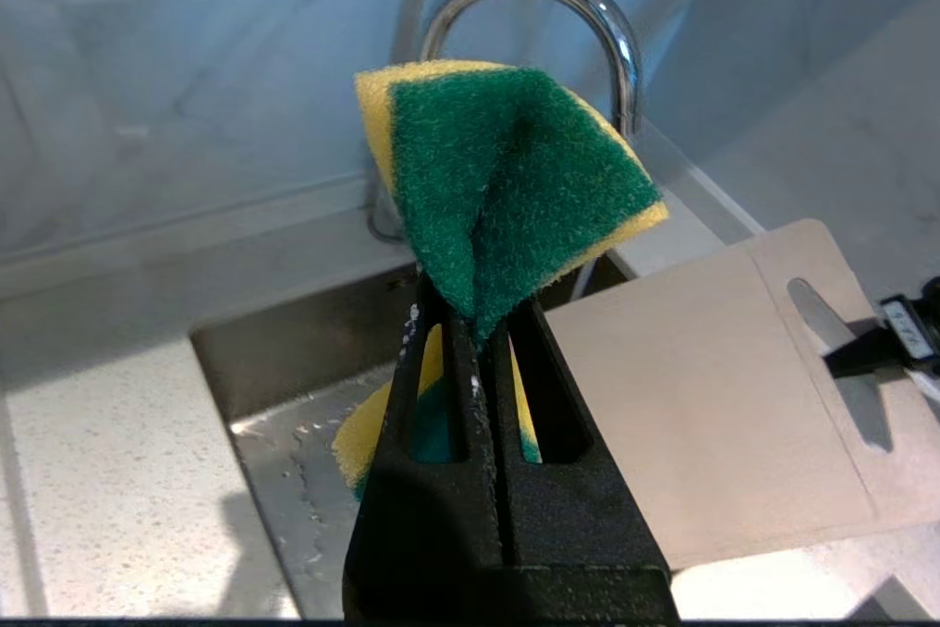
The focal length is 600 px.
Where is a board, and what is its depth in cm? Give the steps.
Position in the image: (702, 396)
Endpoints: (691, 261), (828, 541)
Apparent span = sqrt((828 - 691)**2 + (541 - 261)**2) = 312 px
Real span ~ 21.2 cm
Depth = focal length * real span / apparent span = 600 * 21.2 / 312 = 40.8 cm
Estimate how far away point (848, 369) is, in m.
0.41
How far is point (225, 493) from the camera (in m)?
0.47
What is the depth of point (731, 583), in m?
0.47
